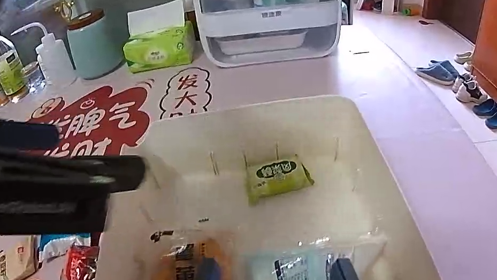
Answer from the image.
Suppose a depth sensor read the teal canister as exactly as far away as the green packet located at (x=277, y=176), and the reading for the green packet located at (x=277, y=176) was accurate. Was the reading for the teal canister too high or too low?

too low

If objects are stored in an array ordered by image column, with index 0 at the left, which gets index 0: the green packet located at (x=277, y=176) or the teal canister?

the teal canister

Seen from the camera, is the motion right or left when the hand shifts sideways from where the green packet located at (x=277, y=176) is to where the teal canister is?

left

